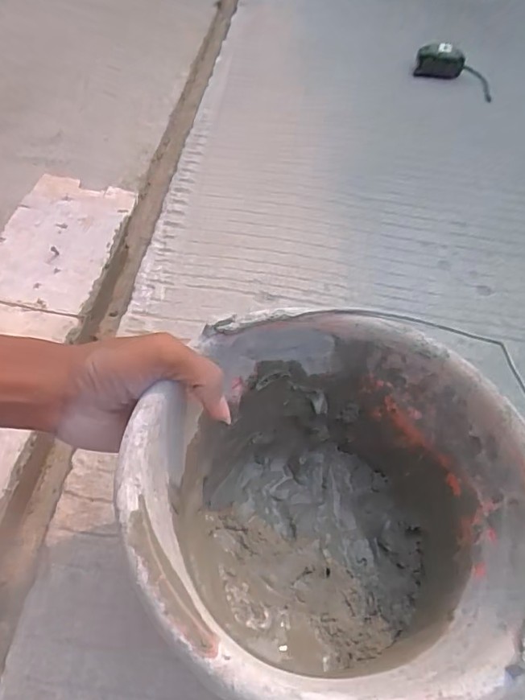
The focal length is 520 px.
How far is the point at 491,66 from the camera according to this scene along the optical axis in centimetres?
110.9

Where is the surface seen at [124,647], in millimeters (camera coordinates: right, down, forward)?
(-97, 208, 367)

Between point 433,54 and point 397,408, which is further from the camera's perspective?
point 433,54

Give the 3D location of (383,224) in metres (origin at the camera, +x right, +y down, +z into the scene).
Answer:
(0.166, -0.172, 0.720)

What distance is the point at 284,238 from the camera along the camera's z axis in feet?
2.240

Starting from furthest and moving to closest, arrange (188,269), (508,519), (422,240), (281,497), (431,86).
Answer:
(431,86), (422,240), (188,269), (281,497), (508,519)

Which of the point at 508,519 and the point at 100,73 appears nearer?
the point at 508,519

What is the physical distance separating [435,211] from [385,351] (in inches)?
18.00

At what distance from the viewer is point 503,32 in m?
1.260

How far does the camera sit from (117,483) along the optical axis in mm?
275

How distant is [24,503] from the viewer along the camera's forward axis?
0.453m

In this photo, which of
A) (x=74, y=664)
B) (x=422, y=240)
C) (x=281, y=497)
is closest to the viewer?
(x=74, y=664)

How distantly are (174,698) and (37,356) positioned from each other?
0.798 feet

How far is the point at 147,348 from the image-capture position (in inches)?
12.02

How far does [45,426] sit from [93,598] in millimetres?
157

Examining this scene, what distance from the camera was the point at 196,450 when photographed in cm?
36.8

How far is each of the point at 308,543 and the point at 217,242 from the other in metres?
0.399

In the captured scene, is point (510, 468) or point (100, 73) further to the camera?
point (100, 73)

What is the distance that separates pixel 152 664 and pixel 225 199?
22.15 inches

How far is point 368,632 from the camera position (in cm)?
35.1

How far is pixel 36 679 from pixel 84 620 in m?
0.044

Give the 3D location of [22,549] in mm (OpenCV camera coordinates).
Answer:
(-198, 165, 434)

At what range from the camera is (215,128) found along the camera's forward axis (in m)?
0.874
